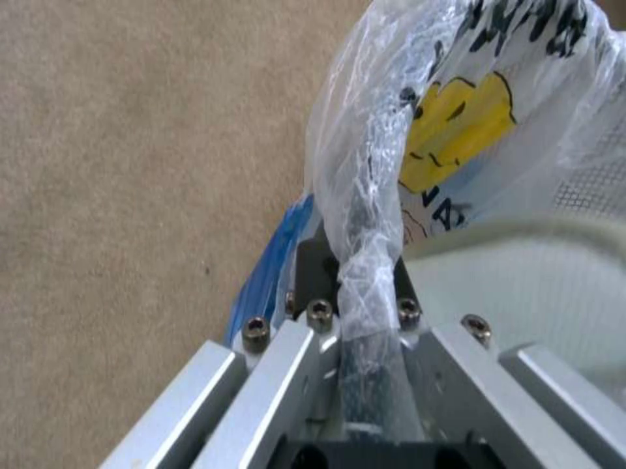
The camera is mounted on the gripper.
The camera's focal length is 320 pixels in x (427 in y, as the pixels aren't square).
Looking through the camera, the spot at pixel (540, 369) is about 0.075m away.
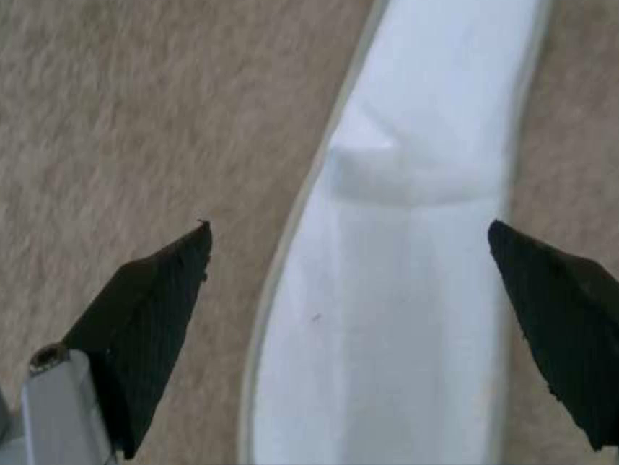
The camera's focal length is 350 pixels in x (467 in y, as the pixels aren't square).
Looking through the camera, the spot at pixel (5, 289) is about 0.172m away.
